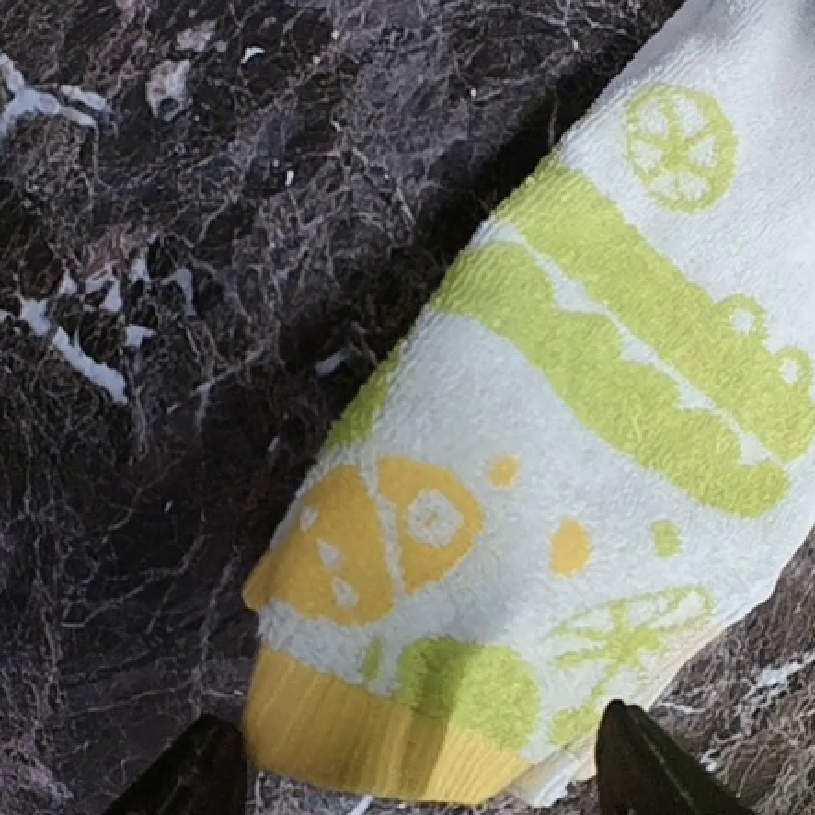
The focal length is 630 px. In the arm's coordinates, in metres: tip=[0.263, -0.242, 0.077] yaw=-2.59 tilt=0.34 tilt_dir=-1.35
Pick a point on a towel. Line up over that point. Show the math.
Towel: at (584, 468)
Going straight down, the gripper lands at: (412, 697)
Gap right in the image ~ 0.038 m
Gap up in the image ~ 0.037 m
Image right, in the arm's axes = (cos(yaw), sin(yaw)) = (cos(-2.59), sin(-2.59)) = (-0.852, -0.524)
Image up, in the arm's axes = (-sin(yaw), cos(yaw)) = (0.524, -0.852)
Move = gap right * image right + gap up * image up = 0.038 * (-0.852, -0.524) + 0.037 * (0.524, -0.852) = (-0.013, -0.051) m
Target = tip + move = (0.263, -0.242) + (-0.013, -0.051) = (0.250, -0.293) m
Length of the move = sqrt((-0.013)**2 + (-0.051)**2) = 0.053 m
Lined up already (within 0.02 m)? 0.053 >= 0.02, so no
